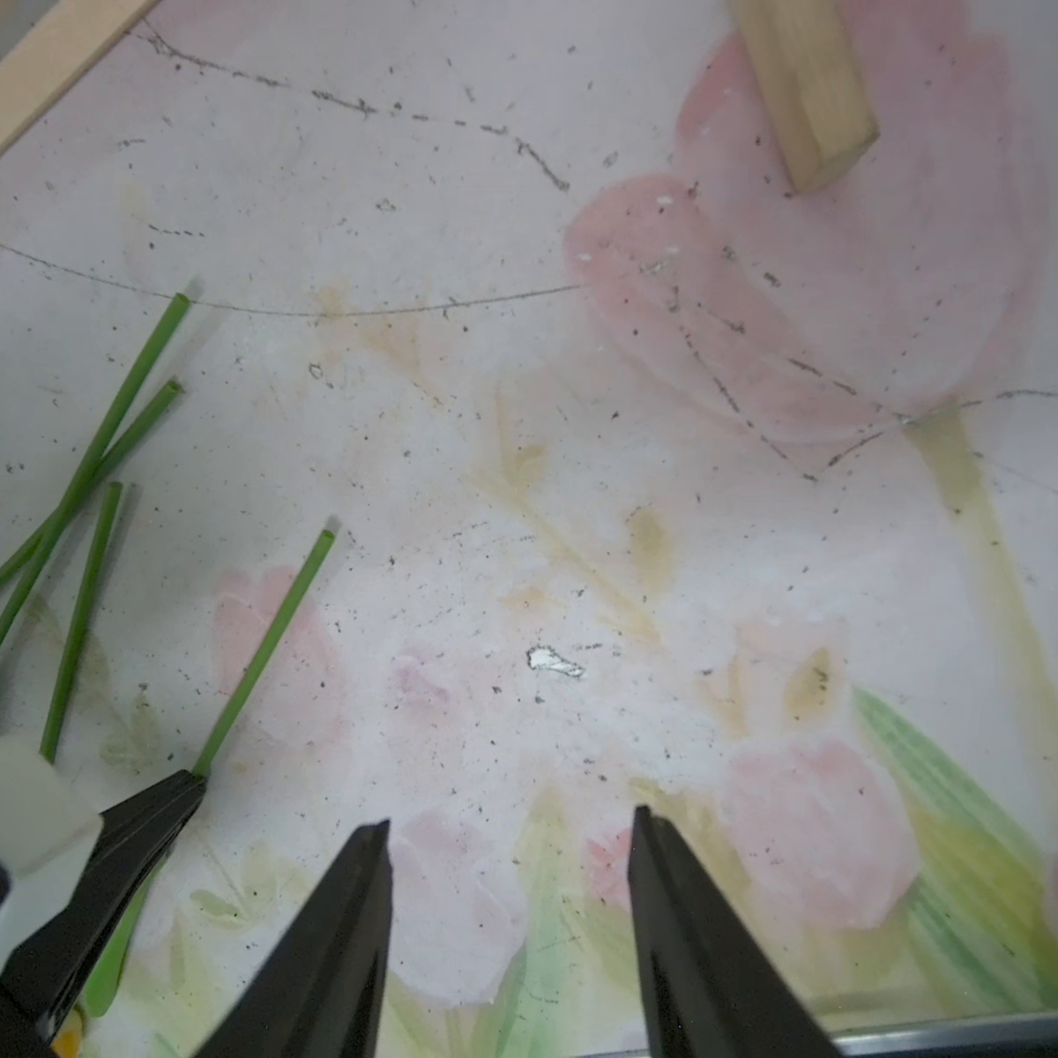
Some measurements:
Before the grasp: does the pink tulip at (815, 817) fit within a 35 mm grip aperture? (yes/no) No
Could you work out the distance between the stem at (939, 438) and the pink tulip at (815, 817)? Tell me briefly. Straight line: 107 mm.
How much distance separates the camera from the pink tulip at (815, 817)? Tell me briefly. The camera is 176 mm from the pink tulip at (815, 817).
